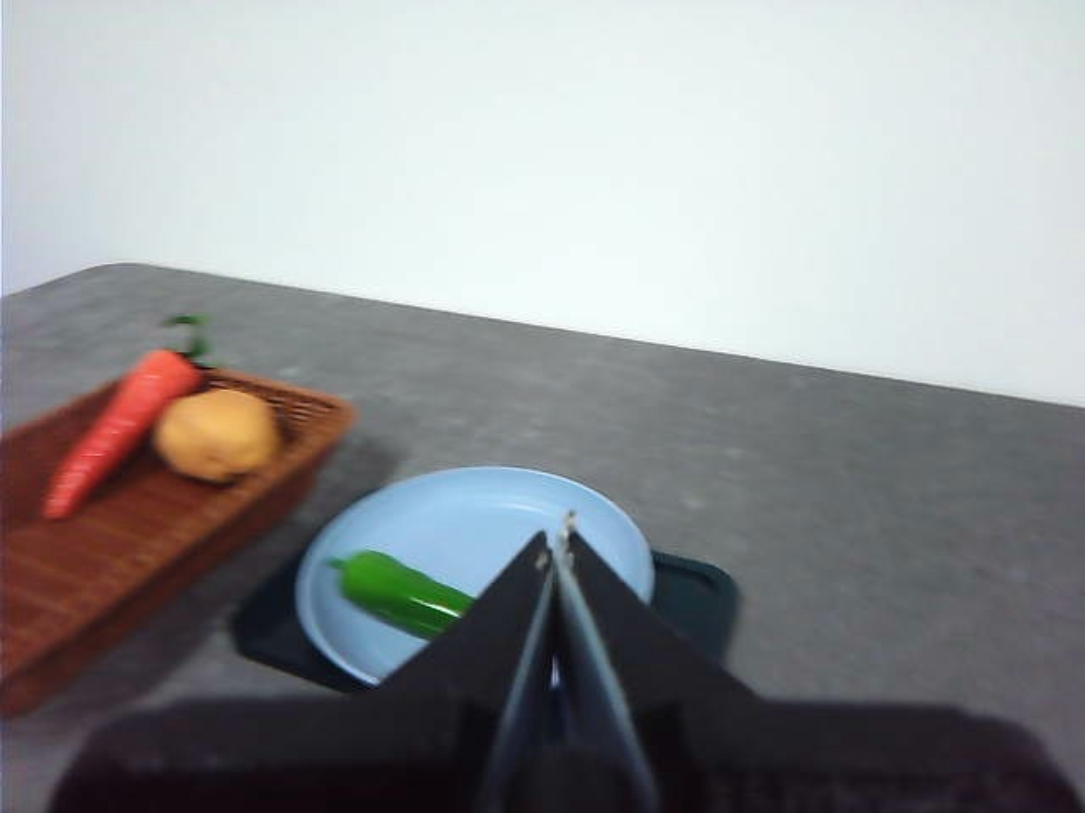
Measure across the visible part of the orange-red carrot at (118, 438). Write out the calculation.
Real span ≈ 3.0 cm
Endpoints: (98, 419), (131, 451)
Apparent span = √((131 − 98)² + (451 − 419)²) = 46 px
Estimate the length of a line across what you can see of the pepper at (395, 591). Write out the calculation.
Real span ≈ 3.2 cm
Endpoints: (381, 619), (407, 568)
Apparent span = √((407 − 381)² + (619 − 568)²) = 57 px
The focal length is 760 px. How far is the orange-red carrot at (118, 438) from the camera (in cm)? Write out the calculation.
Distance = focal length × real span / apparent span = 760 × 3.0 / 46 = 49.6 cm
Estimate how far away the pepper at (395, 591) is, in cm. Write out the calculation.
Distance = focal length × real span / apparent span = 760 × 3.2 / 57 = 42.7 cm
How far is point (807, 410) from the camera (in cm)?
67.0
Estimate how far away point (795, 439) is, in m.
0.629
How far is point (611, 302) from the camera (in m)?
0.796
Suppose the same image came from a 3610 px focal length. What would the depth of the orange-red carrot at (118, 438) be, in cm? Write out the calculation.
Distance = focal length × real span / apparent span = 3610 × 3.0 / 46 = 235.4 cm
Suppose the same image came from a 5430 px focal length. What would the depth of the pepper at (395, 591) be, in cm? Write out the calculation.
Distance = focal length × real span / apparent span = 5430 × 3.2 / 57 = 304.8 cm
